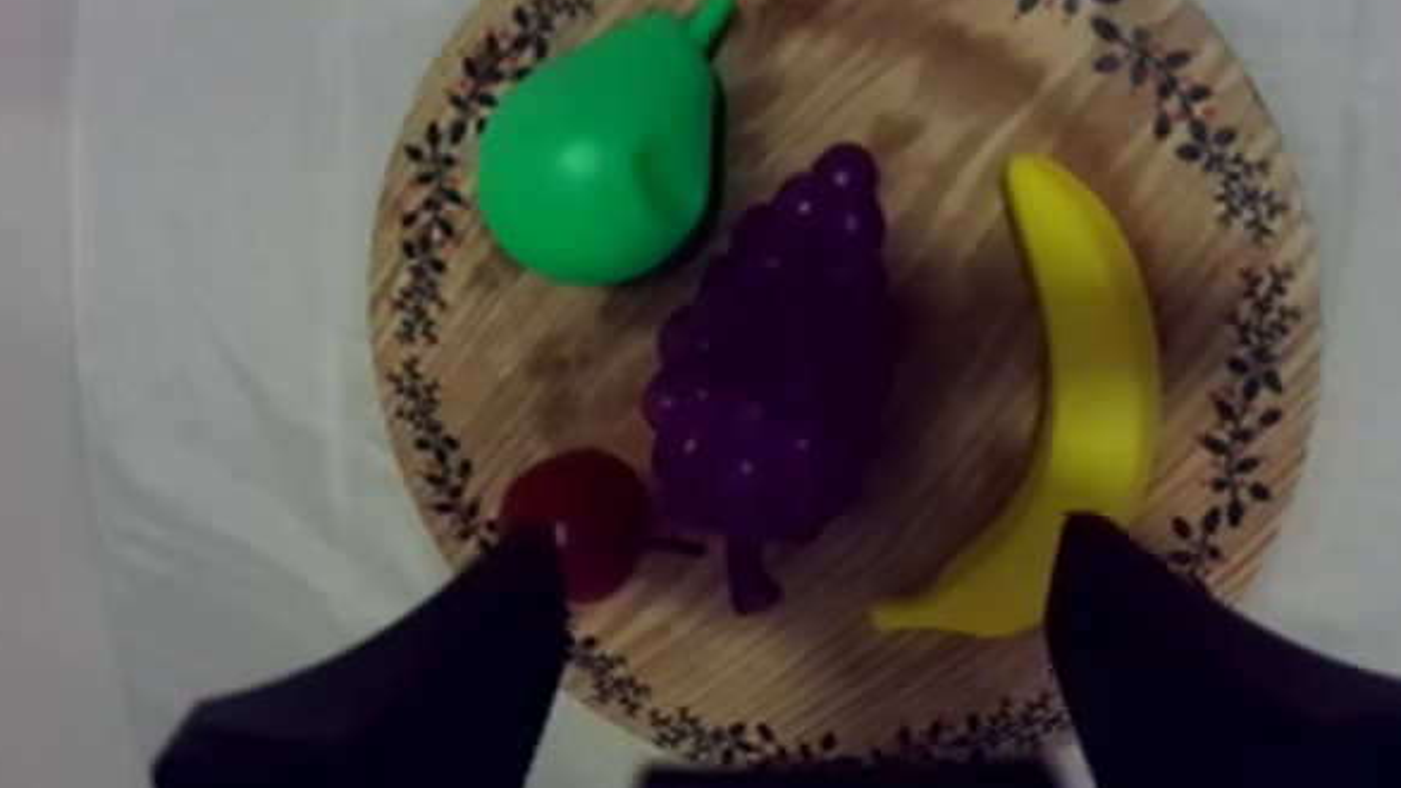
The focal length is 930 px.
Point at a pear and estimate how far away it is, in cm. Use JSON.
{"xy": [597, 146], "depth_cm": 23.8}
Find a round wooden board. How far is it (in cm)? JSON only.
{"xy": [960, 37], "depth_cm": 26.1}
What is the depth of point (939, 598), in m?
0.286
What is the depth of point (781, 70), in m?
0.280
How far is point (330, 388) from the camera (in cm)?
35.1
